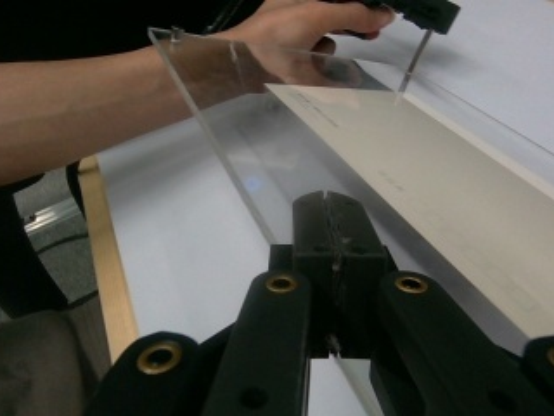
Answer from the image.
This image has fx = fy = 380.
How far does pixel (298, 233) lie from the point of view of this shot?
about 88 millimetres
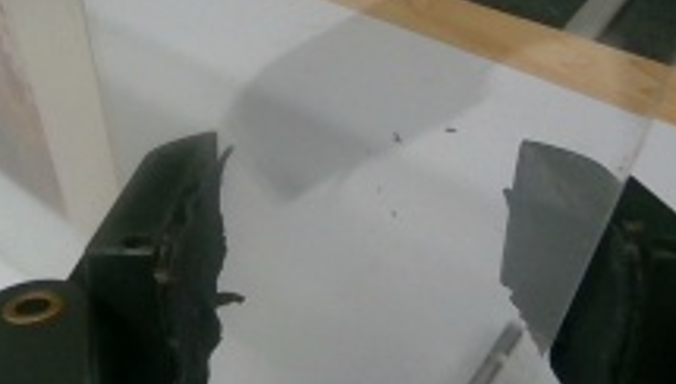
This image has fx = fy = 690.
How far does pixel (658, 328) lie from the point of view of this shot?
about 76 millimetres
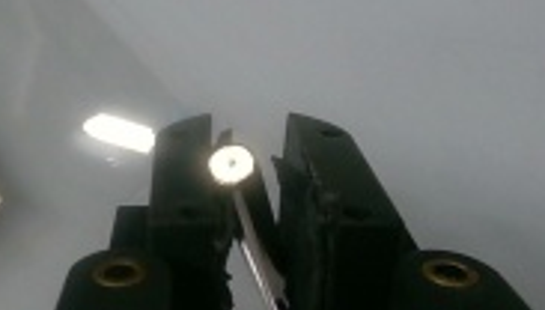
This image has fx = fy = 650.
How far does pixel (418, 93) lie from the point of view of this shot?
about 181 millimetres
